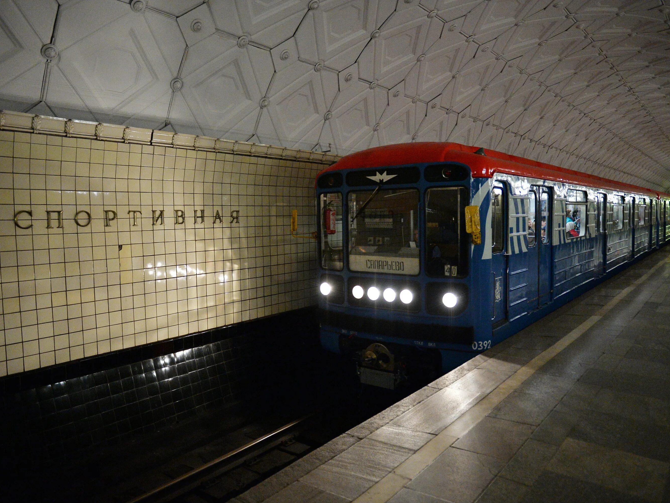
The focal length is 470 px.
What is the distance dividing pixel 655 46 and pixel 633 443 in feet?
43.2

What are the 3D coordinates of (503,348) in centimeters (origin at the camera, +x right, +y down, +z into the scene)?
(203, 117, 557)

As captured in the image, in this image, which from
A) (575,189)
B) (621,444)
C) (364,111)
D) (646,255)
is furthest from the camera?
(646,255)

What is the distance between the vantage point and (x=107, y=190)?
5409 mm

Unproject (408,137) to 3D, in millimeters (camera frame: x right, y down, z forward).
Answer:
(1753, -2712, 11078)

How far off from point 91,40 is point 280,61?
2843mm

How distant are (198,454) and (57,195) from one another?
3.14m

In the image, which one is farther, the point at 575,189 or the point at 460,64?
the point at 460,64

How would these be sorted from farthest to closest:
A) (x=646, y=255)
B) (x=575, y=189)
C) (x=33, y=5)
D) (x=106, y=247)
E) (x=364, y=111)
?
(x=646, y=255) → (x=364, y=111) → (x=575, y=189) → (x=106, y=247) → (x=33, y=5)

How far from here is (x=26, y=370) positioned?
15.6ft

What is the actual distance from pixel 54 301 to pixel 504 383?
466 cm

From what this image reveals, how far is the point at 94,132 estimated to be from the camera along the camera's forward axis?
5.03 metres

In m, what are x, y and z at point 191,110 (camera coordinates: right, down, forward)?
(-1.94, -1.91, 6.40)

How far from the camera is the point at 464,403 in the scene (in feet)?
13.4

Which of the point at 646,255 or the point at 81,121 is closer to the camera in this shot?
the point at 81,121

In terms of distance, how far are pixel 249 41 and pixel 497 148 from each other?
35.9ft

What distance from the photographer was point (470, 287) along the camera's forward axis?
488 centimetres

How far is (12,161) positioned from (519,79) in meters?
12.0

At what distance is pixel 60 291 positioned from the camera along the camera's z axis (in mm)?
5035

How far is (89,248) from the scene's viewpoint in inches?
208

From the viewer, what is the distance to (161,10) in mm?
5420

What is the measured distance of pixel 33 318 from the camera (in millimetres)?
4825

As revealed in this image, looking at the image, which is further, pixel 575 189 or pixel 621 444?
pixel 575 189
